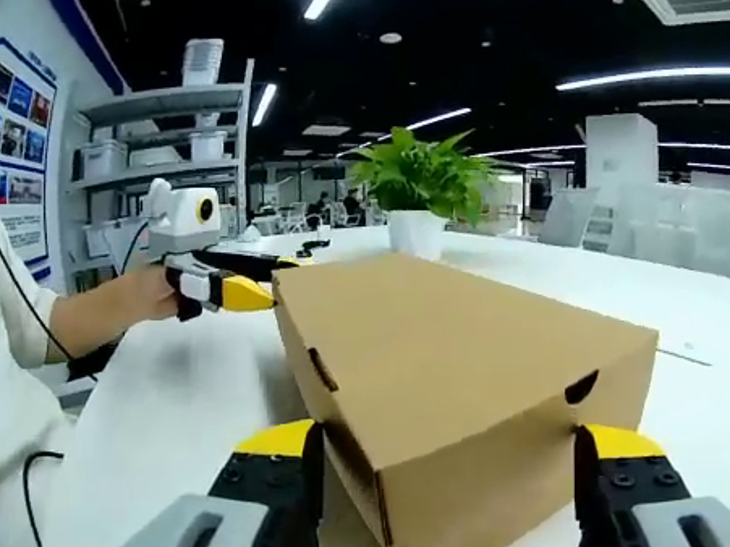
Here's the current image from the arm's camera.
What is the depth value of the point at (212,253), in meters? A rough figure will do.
0.35 m.
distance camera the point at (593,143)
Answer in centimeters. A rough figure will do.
421 cm.
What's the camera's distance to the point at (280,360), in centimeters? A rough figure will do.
35 cm.
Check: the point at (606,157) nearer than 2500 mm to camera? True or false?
False.
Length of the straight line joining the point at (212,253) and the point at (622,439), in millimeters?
377 mm.
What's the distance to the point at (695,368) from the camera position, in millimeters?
211 mm.
